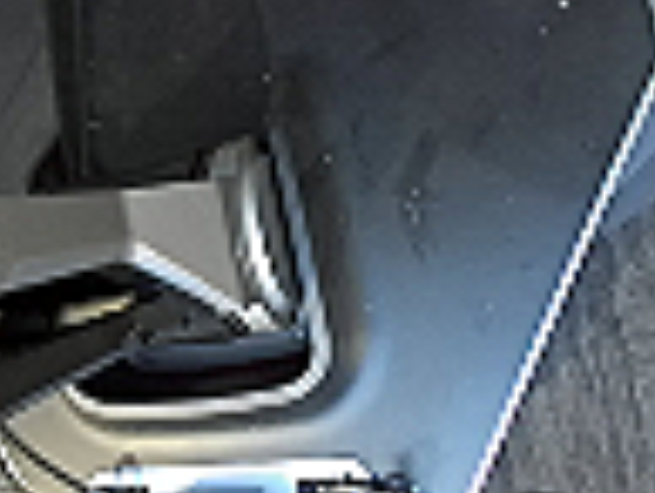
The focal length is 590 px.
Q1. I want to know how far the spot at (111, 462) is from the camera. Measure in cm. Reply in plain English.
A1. Roughly 46.2 centimetres from the viewpoint.

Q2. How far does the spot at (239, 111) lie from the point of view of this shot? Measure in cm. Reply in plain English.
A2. The spot at (239, 111) sits about 46.7 centimetres away.

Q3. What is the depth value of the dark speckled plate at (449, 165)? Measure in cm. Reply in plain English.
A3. It's about 40.6 centimetres away.

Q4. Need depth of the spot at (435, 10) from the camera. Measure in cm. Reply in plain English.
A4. Roughly 40.9 centimetres.

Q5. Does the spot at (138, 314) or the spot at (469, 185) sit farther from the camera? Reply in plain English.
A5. The spot at (469, 185) is the more distant one.

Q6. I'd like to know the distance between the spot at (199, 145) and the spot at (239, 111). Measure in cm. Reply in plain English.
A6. approx 4.3 centimetres

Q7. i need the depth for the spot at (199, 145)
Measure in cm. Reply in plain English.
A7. It's 47.2 centimetres away.

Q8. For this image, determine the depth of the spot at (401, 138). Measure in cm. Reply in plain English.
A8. Roughly 41.2 centimetres.

